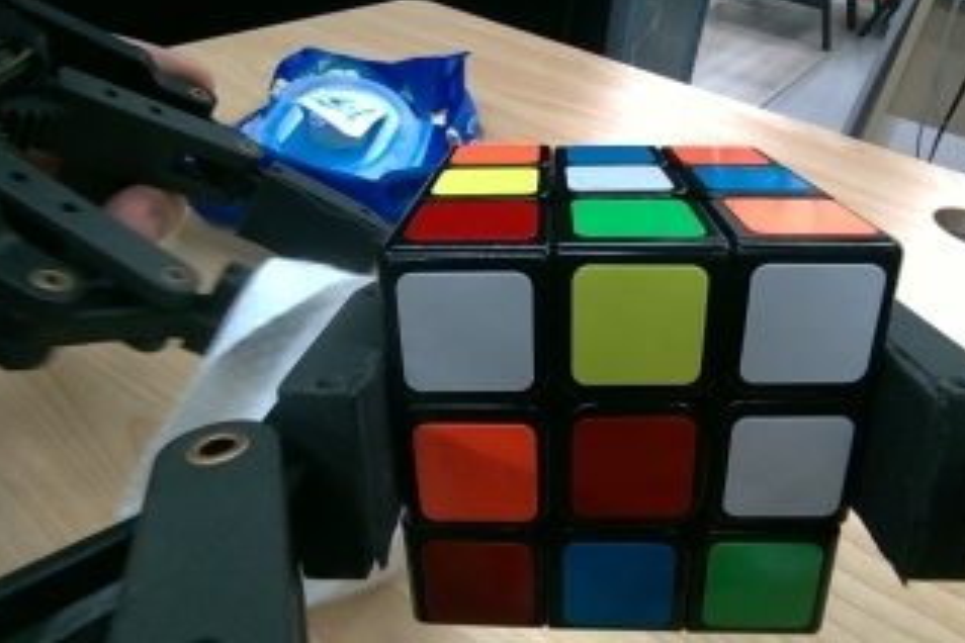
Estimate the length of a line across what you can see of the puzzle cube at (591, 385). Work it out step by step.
Actual span ≈ 5.3 cm
Opposite edges: (390, 381), (872, 391)
Span in pixels = √((872 - 390)² + (391 - 381)²) = 482 px
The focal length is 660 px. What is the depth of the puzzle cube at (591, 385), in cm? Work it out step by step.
Depth = focal length · actual span / span in pixels = 660 · 5.3 / 482 = 7.3 cm
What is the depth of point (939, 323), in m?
0.32
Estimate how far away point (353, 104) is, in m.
0.36
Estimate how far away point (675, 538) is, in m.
0.08
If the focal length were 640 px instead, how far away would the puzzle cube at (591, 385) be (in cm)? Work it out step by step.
Depth = focal length · actual span / span in pixels = 640 · 5.3 / 482 = 7.0 cm
